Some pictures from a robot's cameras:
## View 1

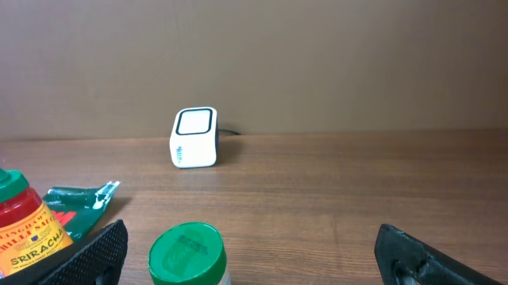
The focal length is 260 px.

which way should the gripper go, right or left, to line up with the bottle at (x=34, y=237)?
Left.
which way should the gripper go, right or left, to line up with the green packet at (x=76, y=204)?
Left.
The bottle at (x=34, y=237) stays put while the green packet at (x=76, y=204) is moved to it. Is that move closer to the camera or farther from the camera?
Closer.
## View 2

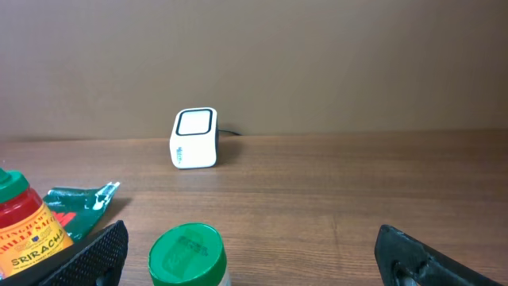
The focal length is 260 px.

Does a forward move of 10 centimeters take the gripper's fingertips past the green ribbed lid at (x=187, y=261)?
Yep.
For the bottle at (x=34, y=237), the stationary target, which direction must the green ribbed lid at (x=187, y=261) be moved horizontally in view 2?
Left.
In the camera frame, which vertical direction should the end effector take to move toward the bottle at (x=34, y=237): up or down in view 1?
Down.
